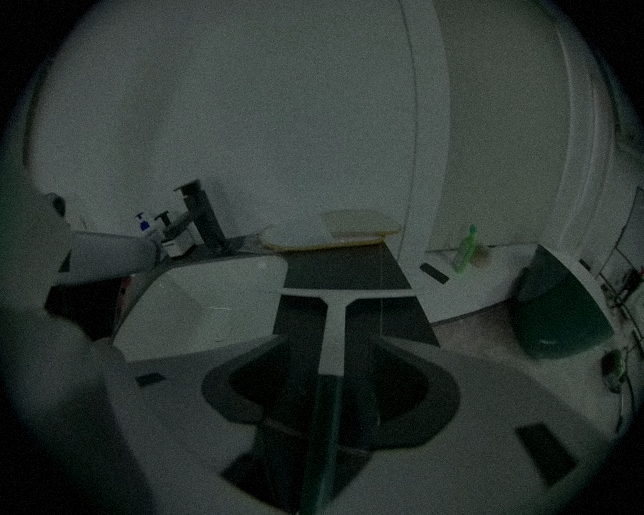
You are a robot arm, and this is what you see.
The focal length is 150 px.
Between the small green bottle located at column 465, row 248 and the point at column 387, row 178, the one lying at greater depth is the small green bottle located at column 465, row 248.
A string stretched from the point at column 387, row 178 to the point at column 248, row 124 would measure 0.330 m.
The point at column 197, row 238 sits 0.399 m from the camera.
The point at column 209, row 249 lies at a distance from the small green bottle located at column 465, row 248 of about 0.975 m.
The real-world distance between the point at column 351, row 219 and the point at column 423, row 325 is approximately 0.241 m.
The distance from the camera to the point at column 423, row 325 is 0.156 m.
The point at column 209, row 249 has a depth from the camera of 0.350 m.
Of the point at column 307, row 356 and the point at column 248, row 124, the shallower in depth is the point at column 307, row 356.
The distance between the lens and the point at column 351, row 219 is 0.321 m.
